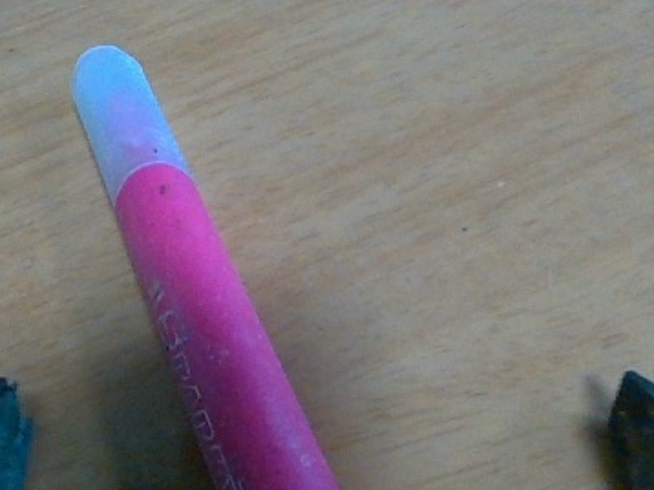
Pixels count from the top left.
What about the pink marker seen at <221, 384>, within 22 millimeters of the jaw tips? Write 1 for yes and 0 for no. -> 1
